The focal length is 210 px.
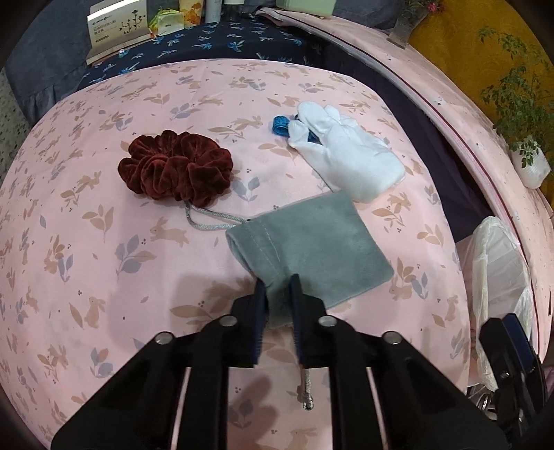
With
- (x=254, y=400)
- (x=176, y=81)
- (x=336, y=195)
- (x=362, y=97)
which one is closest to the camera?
(x=254, y=400)

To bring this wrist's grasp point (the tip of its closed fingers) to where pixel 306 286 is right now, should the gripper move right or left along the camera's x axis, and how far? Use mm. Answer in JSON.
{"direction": "right", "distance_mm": 18}

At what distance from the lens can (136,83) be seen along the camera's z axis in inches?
8.09

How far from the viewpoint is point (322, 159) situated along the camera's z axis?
0.16m

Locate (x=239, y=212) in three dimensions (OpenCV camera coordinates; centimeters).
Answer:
(-2.7, -0.8, 14.7)

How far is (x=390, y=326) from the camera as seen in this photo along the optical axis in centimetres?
12.6

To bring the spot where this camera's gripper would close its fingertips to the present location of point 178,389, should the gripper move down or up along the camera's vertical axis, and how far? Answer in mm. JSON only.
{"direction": "down", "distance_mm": 23}

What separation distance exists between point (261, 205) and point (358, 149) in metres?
0.09

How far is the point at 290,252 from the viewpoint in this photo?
0.14 metres

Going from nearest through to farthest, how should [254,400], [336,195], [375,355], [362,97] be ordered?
[375,355] < [254,400] < [336,195] < [362,97]

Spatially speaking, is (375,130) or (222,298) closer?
(222,298)

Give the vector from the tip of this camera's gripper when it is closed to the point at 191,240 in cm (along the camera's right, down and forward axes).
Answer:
(-5.6, -2.4, 0.2)

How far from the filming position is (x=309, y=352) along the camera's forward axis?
66 mm

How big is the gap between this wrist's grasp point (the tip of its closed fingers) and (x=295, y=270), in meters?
0.01

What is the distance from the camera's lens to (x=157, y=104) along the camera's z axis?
187mm

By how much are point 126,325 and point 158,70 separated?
33.9 cm

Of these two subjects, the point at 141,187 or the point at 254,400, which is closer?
the point at 254,400

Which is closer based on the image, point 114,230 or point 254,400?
point 254,400

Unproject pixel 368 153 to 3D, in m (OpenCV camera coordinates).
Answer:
(0.073, -0.057, 0.154)

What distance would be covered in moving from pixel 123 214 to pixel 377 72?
497 mm

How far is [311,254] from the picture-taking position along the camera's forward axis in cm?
13.8

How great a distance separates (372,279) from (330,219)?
53mm

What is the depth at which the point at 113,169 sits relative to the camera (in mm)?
144

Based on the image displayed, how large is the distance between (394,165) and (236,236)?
0.13m

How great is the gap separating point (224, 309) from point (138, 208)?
0.10m

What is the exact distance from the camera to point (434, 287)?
0.472ft

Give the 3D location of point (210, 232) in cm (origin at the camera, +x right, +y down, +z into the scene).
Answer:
(-4.5, 0.5, 13.7)
